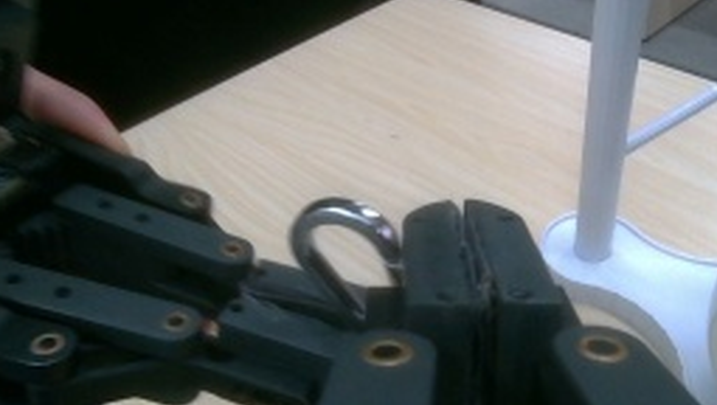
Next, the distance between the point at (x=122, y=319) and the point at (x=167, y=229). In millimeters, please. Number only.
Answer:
30
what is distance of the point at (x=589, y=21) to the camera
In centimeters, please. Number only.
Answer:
165.3
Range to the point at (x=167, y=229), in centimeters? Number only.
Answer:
15.6
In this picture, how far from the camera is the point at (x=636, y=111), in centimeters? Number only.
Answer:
43.8
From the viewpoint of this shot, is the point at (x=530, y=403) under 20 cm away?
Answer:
yes
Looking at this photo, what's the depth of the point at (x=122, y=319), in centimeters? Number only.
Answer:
13.3
